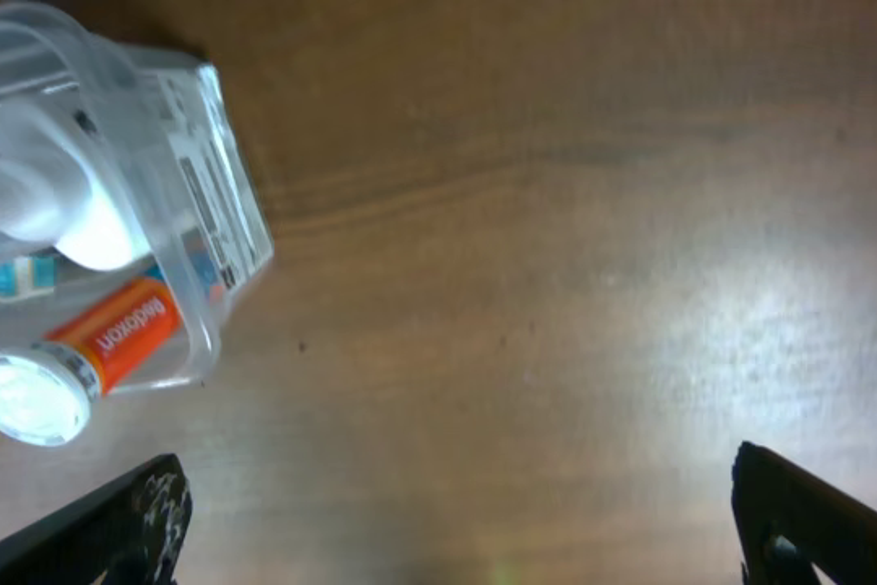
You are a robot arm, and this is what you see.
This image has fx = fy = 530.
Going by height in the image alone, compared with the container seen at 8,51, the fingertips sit lower.
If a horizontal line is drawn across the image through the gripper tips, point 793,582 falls below it.
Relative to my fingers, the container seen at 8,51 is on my left.
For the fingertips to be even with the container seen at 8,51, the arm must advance 11cm.
